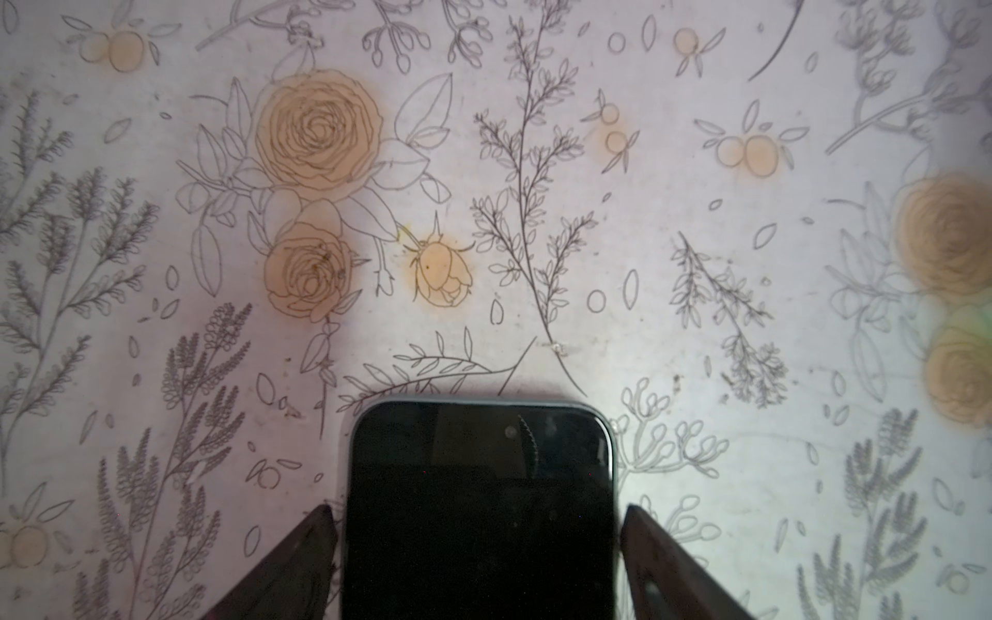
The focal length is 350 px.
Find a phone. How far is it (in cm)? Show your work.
Position in the image: (479, 510)
Opposite edges: (345, 508), (616, 508)
Size in the image = 616 − 345 = 271 px
Real size ≈ 7.4 cm
Distance from the camera = focal length × real size / size in the image = 350 × 7.4 / 271 = 9.6 cm
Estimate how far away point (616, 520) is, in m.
0.097
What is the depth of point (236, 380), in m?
0.102
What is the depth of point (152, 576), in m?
0.097
